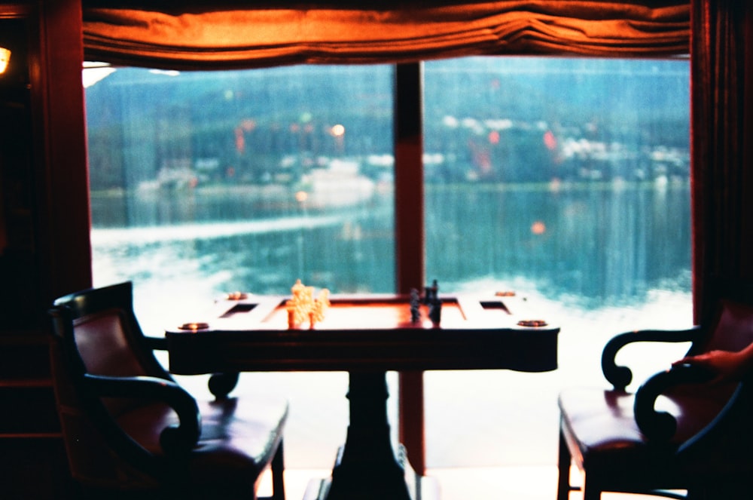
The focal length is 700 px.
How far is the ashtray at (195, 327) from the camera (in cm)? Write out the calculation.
Edges: (178, 327), (209, 326)
Physical size ≈ 10.8 cm
Size in the image = √((209 − 178)² + (327 − 326)²) = 31 px
Distance from the camera = focal length × physical size / size in the image = 700 × 10.8 / 31 = 243.9 cm
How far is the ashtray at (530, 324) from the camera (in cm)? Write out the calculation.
Edges: (517, 323), (547, 323)
Physical size ≈ 10.2 cm
Size in the image = 547 − 517 = 30 px
Distance from the camera = focal length × physical size / size in the image = 700 × 10.2 / 30 = 238.0 cm
